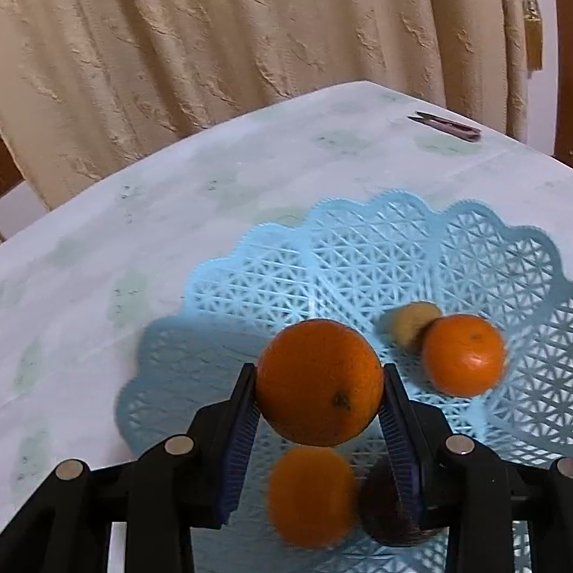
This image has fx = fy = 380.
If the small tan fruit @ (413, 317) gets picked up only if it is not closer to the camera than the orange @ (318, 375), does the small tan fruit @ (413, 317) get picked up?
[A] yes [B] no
A
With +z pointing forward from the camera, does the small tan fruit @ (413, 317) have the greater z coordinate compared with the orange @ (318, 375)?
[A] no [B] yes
B
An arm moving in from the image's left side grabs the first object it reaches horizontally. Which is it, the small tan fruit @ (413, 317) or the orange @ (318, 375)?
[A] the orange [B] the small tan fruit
A
